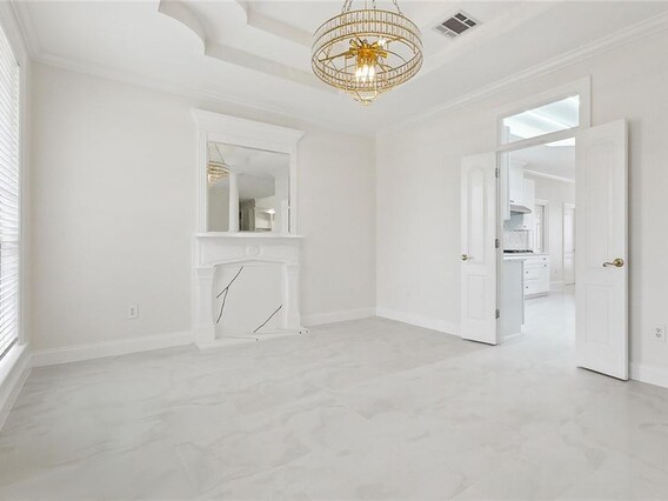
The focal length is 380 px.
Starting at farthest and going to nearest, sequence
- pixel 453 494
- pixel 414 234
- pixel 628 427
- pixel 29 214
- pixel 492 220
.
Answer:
1. pixel 414 234
2. pixel 492 220
3. pixel 29 214
4. pixel 628 427
5. pixel 453 494

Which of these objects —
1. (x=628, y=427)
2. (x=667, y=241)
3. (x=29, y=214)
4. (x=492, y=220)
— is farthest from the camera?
(x=492, y=220)

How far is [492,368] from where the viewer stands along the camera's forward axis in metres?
3.20

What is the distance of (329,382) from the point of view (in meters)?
2.95

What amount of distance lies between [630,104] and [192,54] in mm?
3727

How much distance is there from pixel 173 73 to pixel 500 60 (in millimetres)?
3132

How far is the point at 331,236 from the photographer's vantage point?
5.24 m

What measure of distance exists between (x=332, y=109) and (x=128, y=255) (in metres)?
2.85

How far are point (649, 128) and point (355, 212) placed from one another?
3.43 m

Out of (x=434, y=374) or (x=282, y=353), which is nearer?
(x=434, y=374)

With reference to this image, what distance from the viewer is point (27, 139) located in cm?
330

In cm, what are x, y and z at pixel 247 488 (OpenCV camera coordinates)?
(-38, 104, 167)

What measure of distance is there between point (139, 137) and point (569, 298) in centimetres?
776

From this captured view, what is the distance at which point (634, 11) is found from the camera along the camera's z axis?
105 inches

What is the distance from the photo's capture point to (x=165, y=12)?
2861mm

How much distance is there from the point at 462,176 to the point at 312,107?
201 centimetres

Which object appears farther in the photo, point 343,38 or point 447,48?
point 447,48

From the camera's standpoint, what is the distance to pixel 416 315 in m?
5.00

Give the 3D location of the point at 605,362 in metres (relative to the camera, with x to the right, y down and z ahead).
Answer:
(2.19, 0.91, 2.97)

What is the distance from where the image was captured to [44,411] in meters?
2.50

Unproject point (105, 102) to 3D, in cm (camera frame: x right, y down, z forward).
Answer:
(-219, -141, 372)

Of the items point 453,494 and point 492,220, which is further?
point 492,220

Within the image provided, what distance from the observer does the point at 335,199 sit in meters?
5.30
